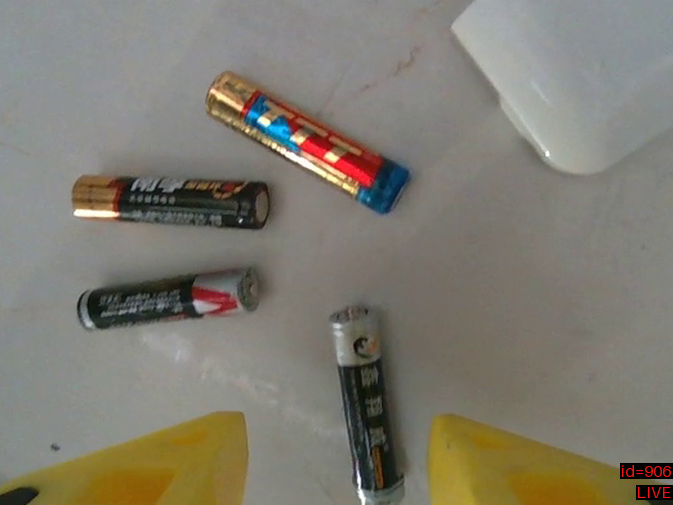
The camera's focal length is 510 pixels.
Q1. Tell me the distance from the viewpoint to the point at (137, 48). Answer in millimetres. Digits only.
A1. 109

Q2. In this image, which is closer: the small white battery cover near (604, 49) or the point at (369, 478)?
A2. small white battery cover near (604, 49)

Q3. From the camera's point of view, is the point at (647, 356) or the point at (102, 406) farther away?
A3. point at (102, 406)

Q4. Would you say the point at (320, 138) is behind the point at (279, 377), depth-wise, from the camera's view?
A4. No.

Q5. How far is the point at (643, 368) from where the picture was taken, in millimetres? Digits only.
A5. 97

